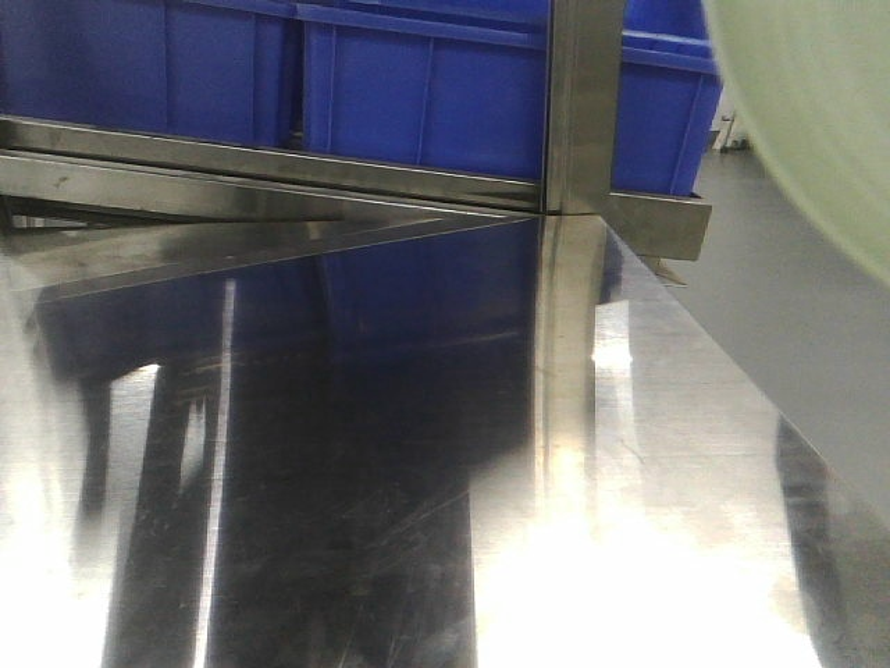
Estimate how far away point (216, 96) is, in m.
0.824
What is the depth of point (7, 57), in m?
0.793
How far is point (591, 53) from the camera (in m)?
0.654
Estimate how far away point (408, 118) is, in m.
0.755
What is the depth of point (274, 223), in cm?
70.8
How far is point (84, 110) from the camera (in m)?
0.821
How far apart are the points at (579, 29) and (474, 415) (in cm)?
45.2
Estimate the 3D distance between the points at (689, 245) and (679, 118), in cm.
14.2
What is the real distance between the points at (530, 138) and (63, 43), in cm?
55.1
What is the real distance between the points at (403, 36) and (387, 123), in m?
0.090
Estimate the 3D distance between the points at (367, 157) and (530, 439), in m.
0.508
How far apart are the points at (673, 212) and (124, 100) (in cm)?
65.5
